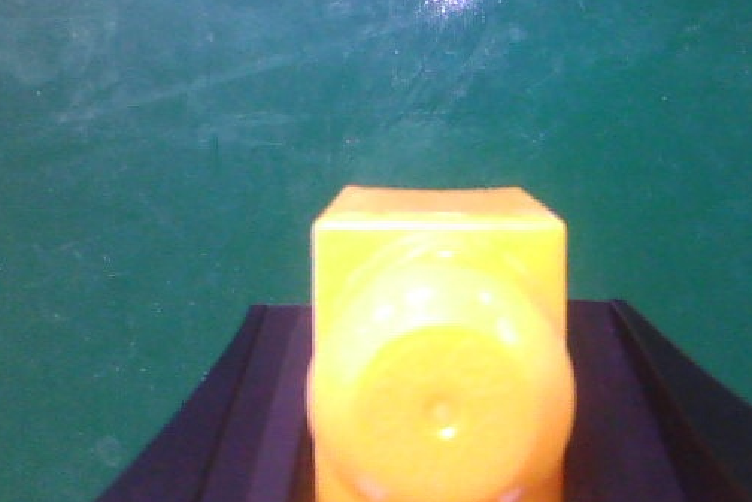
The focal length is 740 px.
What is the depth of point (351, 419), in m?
0.079
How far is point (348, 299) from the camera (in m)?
0.090
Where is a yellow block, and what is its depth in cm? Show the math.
Pixel: (442, 398)
Endpoints: (312, 365), (570, 365)
Span in pixels = 570 - 312 = 258 px
True span ≈ 2.9 cm
Distance = focal length × true span / span in pixels = 740 × 2.9 / 258 = 8.3 cm
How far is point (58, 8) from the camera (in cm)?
23.6
